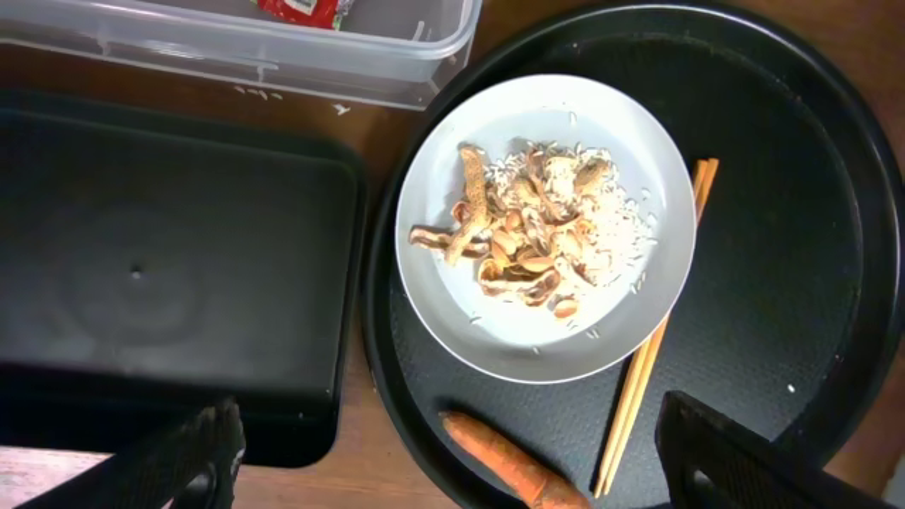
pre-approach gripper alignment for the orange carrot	Right: 46 mm, down: 184 mm
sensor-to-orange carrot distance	296 mm
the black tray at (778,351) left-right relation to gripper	Right
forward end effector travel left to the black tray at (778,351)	191 mm
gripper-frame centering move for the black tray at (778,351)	Right: 232 mm, down: 132 mm
